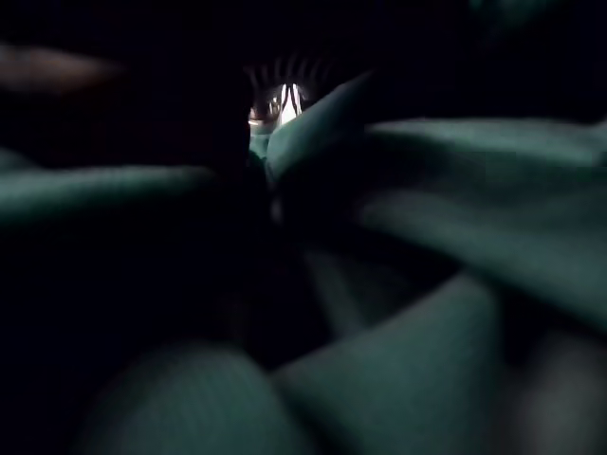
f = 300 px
the surface at 398,332 distance from viewpoint (cm):
4.2
camera-to-surface at 558,242 distance (cm):
3.8
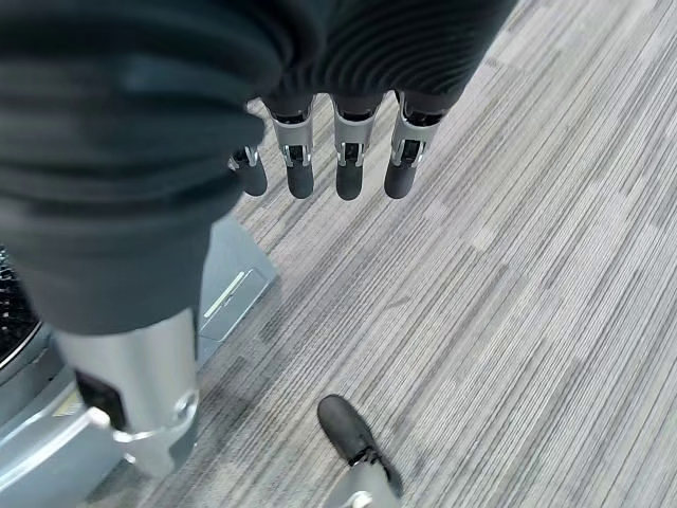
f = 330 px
the surface at 523,110 distance from viewpoint (cm):
73.7
camera-to-surface at 84,323 distance (cm):
5.3
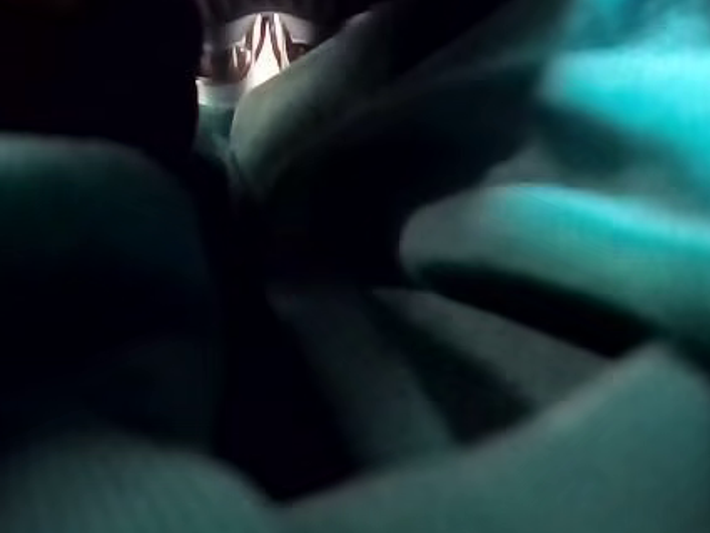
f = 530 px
the surface at 709,363 distance from viewpoint (cm):
7.3
camera-to-surface at 600,253 distance (cm):
8.3
